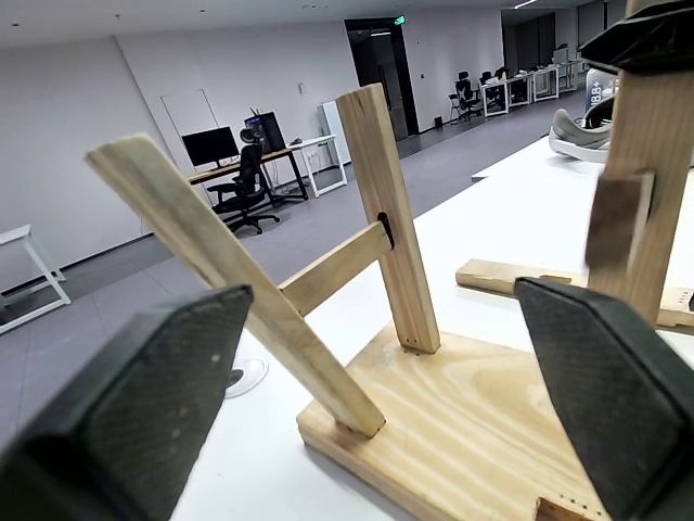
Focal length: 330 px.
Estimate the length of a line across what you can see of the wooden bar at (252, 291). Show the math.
Real size ≈ 20.8 cm
Endpoints: (111, 142), (380, 427)
Size in pixels = √((380 − 111)² + (427 − 142)²) = 392 px
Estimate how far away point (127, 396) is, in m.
0.05
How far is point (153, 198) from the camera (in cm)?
13.1
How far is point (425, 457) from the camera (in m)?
0.20
